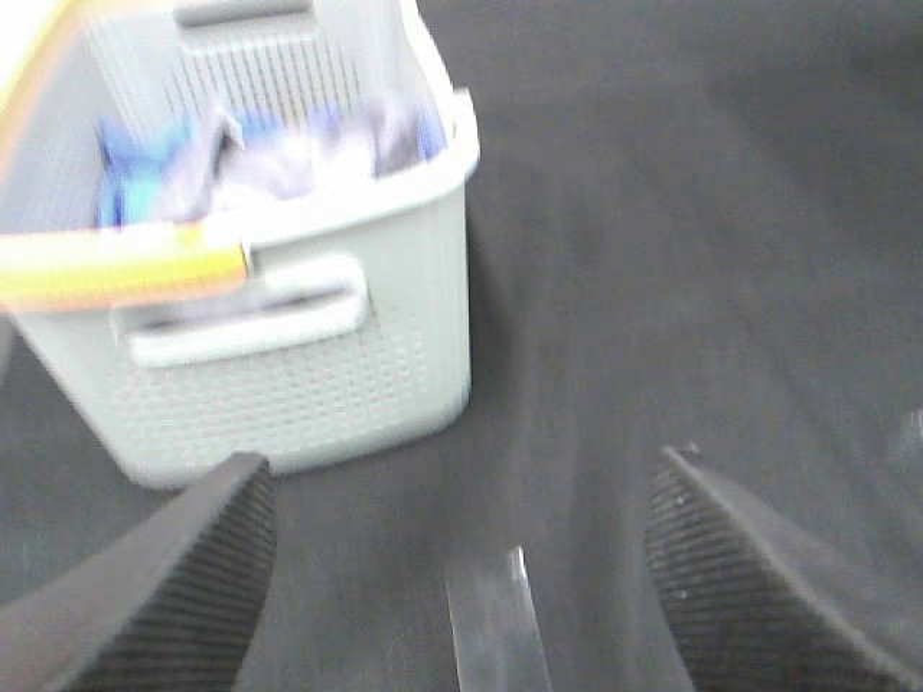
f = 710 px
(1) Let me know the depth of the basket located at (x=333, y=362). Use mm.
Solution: Roughly 384 mm.
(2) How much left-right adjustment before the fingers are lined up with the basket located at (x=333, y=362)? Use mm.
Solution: Just about 64 mm to the left.
